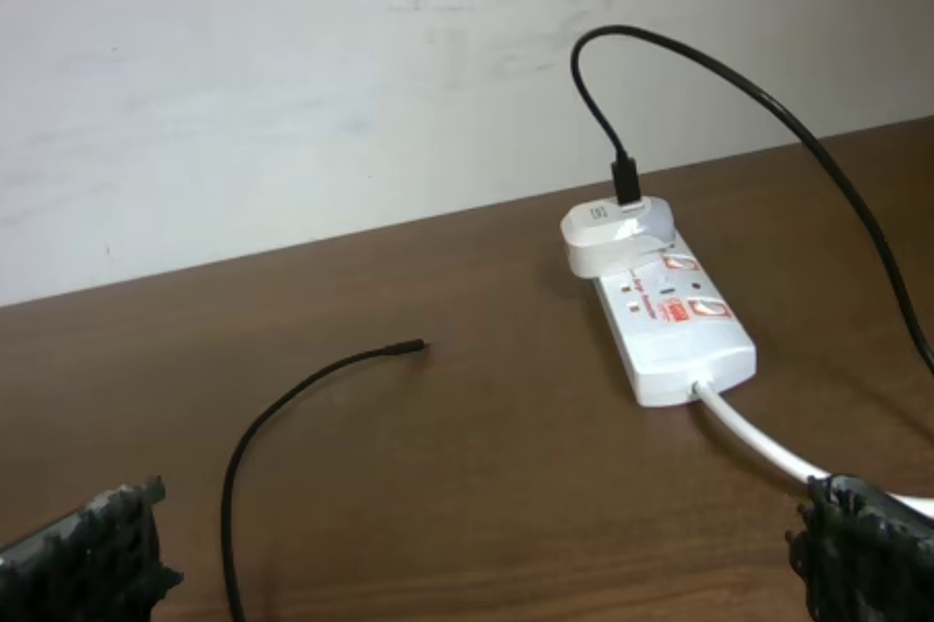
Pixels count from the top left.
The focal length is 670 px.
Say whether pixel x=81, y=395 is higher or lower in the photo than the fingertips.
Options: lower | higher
higher
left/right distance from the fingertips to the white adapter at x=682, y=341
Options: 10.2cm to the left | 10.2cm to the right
10.2cm to the right
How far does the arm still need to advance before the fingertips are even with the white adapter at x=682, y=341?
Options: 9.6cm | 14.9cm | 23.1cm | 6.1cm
23.1cm
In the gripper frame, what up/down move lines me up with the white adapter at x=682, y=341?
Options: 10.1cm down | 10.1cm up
10.1cm down
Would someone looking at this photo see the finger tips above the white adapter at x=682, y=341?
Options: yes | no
no
